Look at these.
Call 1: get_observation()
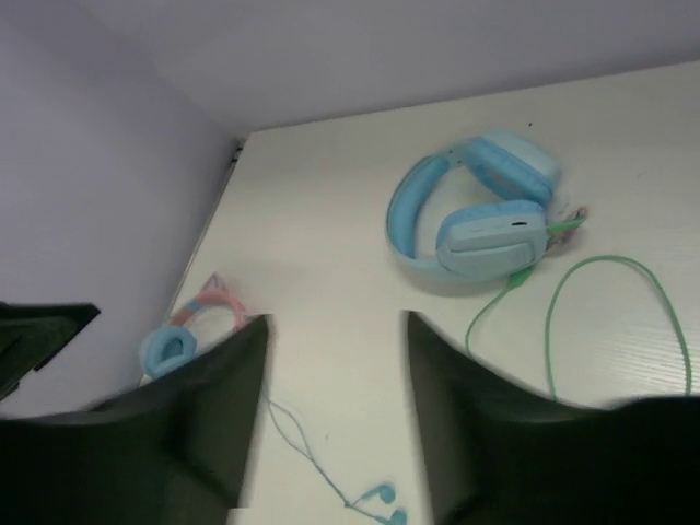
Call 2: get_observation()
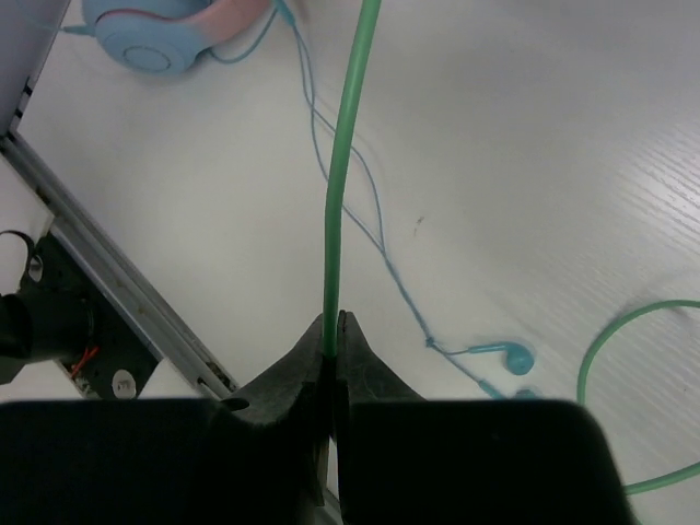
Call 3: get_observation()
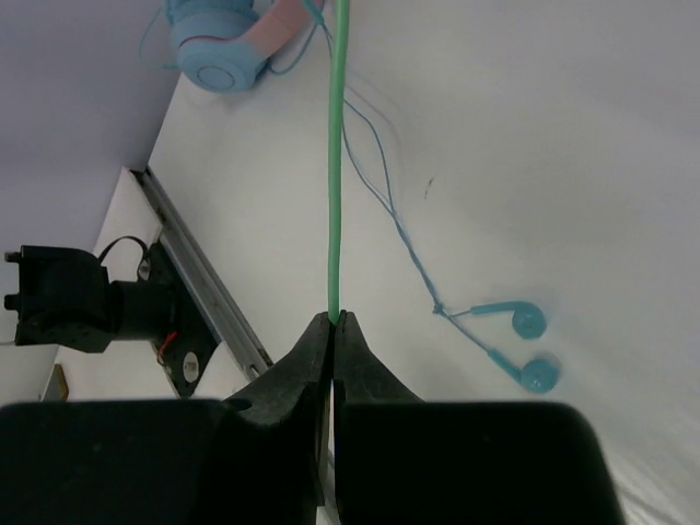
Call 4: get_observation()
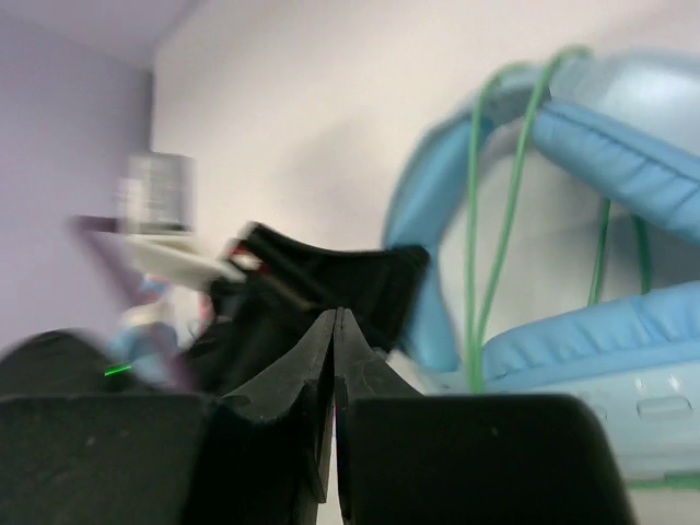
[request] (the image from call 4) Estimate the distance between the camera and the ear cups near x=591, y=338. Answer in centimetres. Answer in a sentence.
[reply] The image puts the ear cups near x=591, y=338 at a depth of 13.1 cm.
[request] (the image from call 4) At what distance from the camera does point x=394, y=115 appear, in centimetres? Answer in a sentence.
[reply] Point x=394, y=115 lies at roughly 32.7 cm from the camera.
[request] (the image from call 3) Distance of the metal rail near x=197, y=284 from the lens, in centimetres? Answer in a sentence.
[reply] The camera is separated from the metal rail near x=197, y=284 by 45.0 cm.
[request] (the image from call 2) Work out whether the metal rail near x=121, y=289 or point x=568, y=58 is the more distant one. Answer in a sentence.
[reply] In terms of distance to the camera, between the metal rail near x=121, y=289 and point x=568, y=58 the larger belongs to the metal rail near x=121, y=289.
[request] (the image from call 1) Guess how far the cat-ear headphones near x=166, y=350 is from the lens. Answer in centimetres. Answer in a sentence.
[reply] The camera is separated from the cat-ear headphones near x=166, y=350 by 68.4 cm.
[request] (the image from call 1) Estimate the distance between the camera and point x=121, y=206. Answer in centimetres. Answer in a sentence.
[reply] Point x=121, y=206 is at a depth of 79.7 cm.
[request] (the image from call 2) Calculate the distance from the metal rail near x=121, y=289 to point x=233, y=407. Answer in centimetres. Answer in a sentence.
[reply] Measured in 3D, the distance from the metal rail near x=121, y=289 to point x=233, y=407 is 38.0 cm.
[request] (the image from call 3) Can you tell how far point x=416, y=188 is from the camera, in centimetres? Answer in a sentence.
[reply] The distance between the lens and point x=416, y=188 is 27.5 cm.
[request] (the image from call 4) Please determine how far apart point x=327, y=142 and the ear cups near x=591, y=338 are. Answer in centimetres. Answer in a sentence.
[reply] The segment joining point x=327, y=142 and the ear cups near x=591, y=338 has a length of 29.3 cm.
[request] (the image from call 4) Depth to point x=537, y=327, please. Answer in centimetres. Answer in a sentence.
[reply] The distance between the lens and point x=537, y=327 is 14.4 cm.
